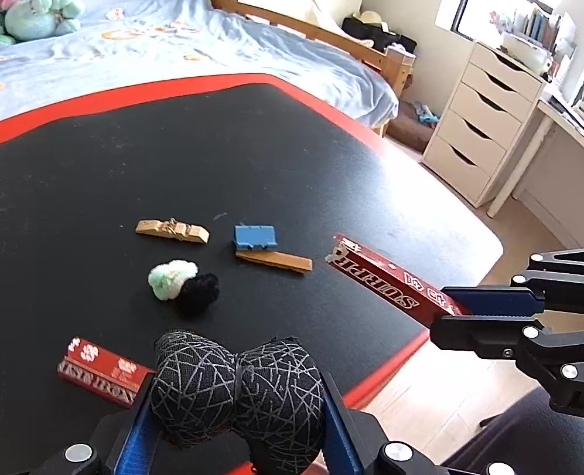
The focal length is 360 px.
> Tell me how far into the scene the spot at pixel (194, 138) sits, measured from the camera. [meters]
Somewhere near 0.397 meters.
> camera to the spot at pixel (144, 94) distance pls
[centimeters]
46.9 centimeters.
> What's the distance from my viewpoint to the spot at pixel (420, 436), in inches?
About 26.8 inches from the camera.
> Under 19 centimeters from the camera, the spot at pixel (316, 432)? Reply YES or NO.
YES
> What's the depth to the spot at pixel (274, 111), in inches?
The camera is 19.7 inches from the spot at pixel (274, 111).
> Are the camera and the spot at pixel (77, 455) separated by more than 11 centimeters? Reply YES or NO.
NO
